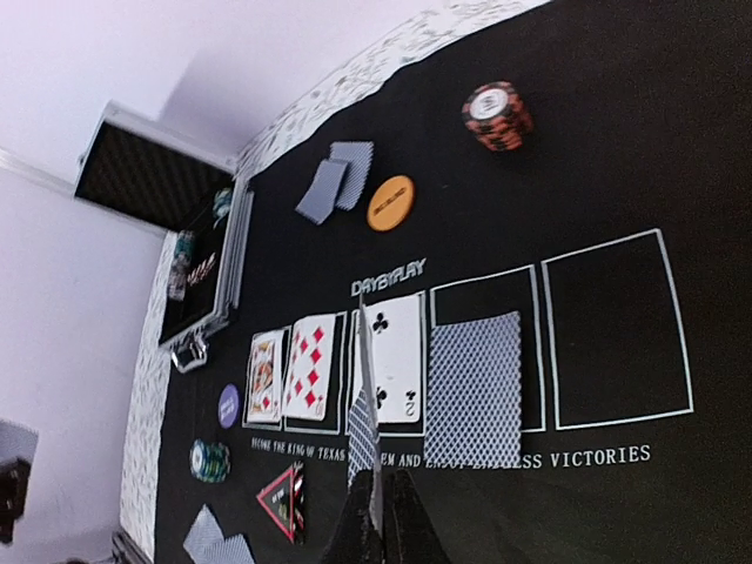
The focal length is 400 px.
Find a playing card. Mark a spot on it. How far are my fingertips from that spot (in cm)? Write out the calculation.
Where the fingertips would meet: pixel (383, 484), depth ≈ 9.3 cm
Playing card: pixel (311, 346), depth ≈ 32.2 cm
Ahead = object depth - fingertip depth = 32.2 - 9.3 = 22.9 cm
Right of the fingertips ≈ -5.6 cm
Down from the fingertips ≈ 0.2 cm
Total distance = sqrt(ahead^2 + right^2 + down^2) = sqrt(22.9^2 + (-5.6)^2 + 0.2^2) = 23.6 cm
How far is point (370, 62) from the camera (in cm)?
44.6
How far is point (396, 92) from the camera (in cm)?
37.2
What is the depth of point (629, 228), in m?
0.186
